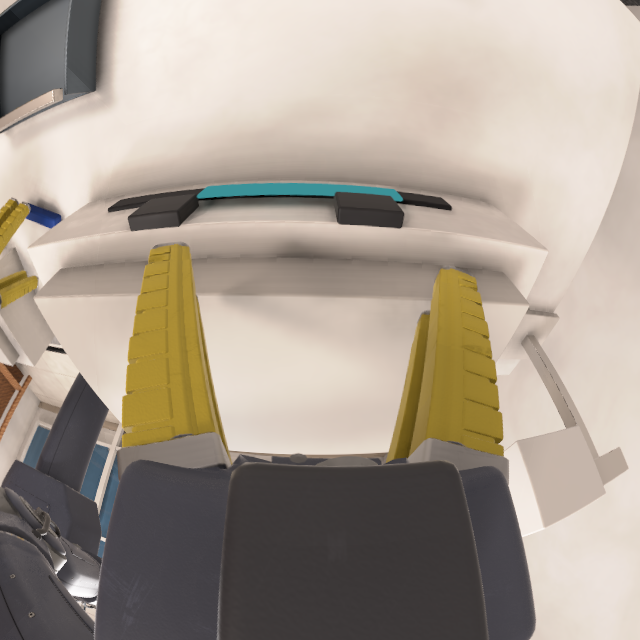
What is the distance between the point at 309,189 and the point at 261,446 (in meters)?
0.30

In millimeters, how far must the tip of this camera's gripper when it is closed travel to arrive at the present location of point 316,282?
48

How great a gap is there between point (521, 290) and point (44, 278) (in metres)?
0.51

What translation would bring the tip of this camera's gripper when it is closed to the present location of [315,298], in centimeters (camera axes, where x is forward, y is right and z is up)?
(3.8, 0.0, -0.4)

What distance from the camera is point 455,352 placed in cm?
8.7

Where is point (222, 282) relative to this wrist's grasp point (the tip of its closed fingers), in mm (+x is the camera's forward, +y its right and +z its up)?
(44, -64, 8)

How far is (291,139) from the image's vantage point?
0.871 feet

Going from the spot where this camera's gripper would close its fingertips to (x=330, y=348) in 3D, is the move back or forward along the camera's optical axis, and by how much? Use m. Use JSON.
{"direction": "forward", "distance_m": 0.070}

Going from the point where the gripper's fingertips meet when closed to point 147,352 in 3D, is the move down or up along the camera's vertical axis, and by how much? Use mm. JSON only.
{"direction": "down", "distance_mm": 27}

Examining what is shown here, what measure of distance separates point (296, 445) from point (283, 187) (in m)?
0.29

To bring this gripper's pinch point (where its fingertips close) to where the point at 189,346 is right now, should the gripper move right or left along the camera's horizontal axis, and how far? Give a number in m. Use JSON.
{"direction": "left", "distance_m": 0.035}

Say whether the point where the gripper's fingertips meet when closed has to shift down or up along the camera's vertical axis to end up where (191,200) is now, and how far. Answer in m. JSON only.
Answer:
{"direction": "up", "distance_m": 0.083}

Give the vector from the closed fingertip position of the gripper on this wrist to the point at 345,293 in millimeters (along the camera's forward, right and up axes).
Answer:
(40, 20, 0)

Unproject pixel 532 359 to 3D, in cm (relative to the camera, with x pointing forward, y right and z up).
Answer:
(42.8, 39.3, -7.3)

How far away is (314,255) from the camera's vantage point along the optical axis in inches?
8.62

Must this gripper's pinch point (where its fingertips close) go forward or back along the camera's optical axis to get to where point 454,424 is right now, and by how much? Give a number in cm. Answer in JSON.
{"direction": "back", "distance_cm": 7.9}

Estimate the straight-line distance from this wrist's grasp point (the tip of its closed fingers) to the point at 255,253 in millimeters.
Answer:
91

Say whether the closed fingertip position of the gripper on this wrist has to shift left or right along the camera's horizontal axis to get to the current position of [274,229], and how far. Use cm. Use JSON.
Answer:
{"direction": "left", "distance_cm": 3.0}

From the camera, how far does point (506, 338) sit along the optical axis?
0.21 metres

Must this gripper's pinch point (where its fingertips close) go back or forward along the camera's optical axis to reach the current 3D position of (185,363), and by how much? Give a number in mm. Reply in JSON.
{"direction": "back", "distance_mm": 73}
